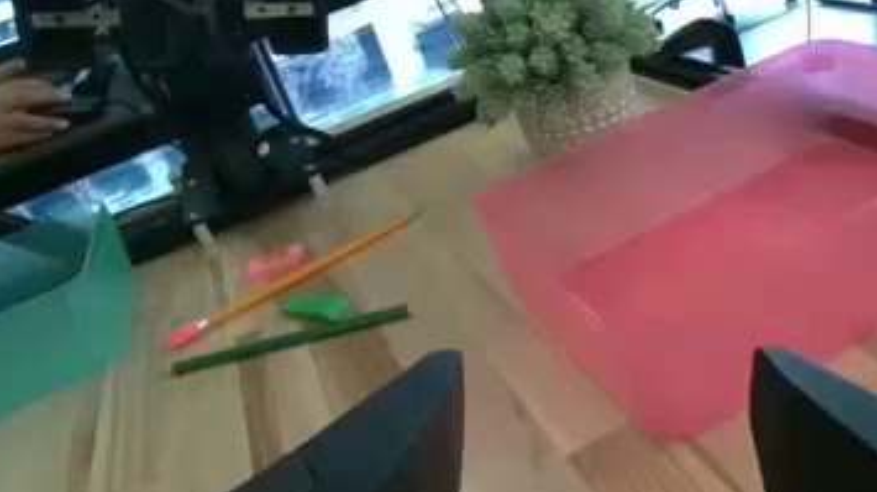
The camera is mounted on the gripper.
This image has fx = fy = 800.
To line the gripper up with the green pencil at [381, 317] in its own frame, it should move 0.109 m to the left and 0.158 m down.
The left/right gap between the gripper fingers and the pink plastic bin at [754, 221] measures 0.113 m to the right.
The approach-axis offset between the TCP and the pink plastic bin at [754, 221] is 0.349 m.
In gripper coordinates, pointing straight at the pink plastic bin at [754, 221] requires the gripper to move down.
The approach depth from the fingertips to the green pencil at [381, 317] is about 0.348 m.
